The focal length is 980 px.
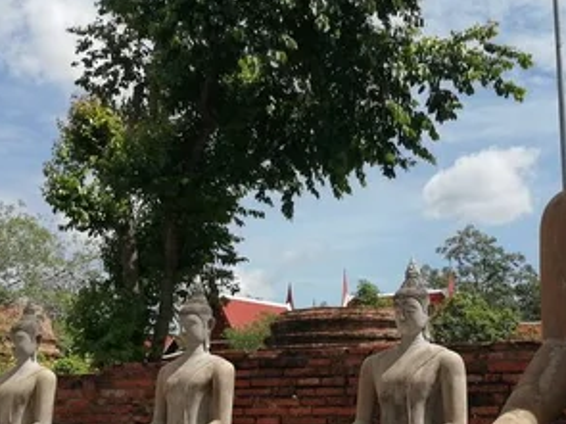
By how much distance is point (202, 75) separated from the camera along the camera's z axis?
14912mm

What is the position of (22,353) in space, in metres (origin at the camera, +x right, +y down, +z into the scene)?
(-2.23, 1.22, 8.47)

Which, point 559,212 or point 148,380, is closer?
point 559,212

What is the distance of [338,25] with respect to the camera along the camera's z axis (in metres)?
14.3

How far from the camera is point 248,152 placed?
15.6 metres

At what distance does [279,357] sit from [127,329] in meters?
7.30

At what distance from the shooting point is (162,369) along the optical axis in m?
7.61

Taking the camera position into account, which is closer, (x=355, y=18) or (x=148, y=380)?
(x=148, y=380)

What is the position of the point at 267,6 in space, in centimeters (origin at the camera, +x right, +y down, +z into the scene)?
(-21, -291, 1408)

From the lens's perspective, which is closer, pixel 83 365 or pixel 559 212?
pixel 559 212

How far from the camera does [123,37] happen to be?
57.4ft

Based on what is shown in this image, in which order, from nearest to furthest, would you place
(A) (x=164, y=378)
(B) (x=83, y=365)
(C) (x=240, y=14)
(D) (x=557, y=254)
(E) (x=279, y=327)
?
(D) (x=557, y=254), (A) (x=164, y=378), (E) (x=279, y=327), (C) (x=240, y=14), (B) (x=83, y=365)

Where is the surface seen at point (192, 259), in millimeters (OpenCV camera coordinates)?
(-1446, 775, 15868)

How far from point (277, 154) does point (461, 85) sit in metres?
3.12

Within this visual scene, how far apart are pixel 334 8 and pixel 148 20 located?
2.65 meters

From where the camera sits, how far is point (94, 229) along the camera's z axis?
50.6 ft

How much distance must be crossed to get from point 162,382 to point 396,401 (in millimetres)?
2086

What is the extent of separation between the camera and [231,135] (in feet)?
51.1

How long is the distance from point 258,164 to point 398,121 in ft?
8.20

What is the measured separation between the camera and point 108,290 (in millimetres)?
15670

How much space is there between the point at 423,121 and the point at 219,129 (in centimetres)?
326

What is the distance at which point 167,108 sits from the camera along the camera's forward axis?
52.0 ft

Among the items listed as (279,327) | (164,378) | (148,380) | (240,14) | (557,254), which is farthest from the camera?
(240,14)
